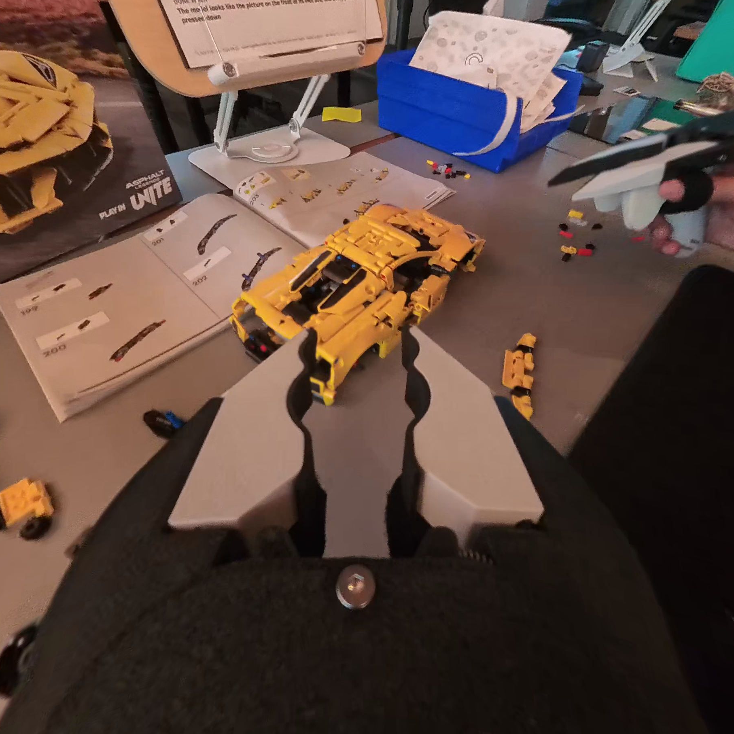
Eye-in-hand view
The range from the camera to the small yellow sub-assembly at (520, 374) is 28.1 centimetres.
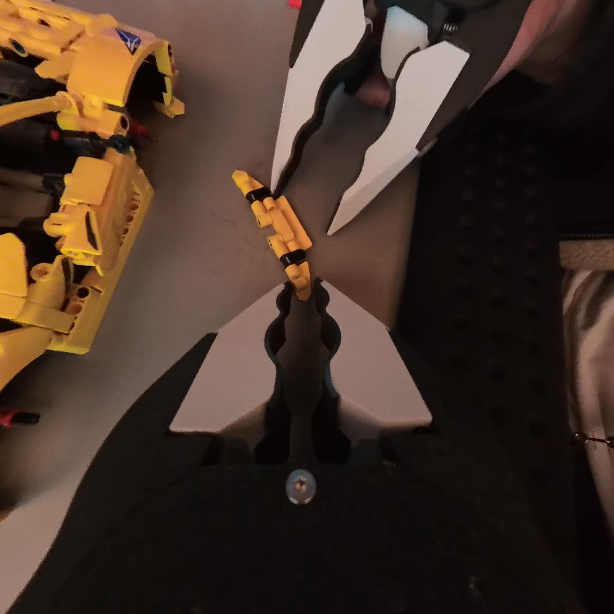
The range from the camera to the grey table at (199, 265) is 15.2 centimetres.
